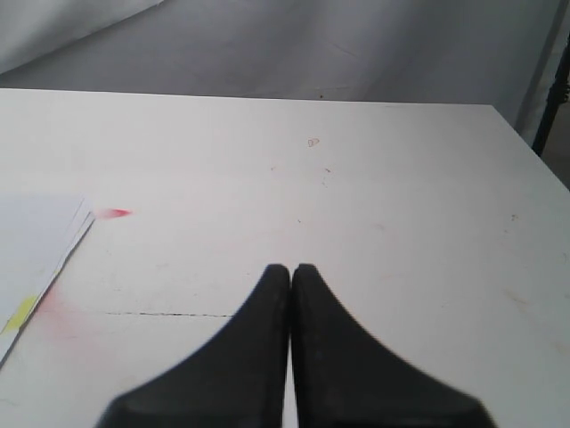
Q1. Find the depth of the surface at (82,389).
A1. The depth of the surface at (82,389) is 27.6 centimeters.

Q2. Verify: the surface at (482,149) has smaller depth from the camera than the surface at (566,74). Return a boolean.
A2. True

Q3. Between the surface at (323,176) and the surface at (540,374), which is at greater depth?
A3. Ranking the surface at (323,176) and the surface at (540,374) by depth, the farther comes out as the surface at (323,176).

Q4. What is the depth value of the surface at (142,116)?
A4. The surface at (142,116) lies at roughly 57.9 centimeters from the camera.

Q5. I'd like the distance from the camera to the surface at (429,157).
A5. Along the camera's viewing axis, the surface at (429,157) is 52.4 centimeters out.

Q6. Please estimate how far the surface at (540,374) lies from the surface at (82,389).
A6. The straight-line distance between the surface at (540,374) and the surface at (82,389) is 29.8 centimeters.

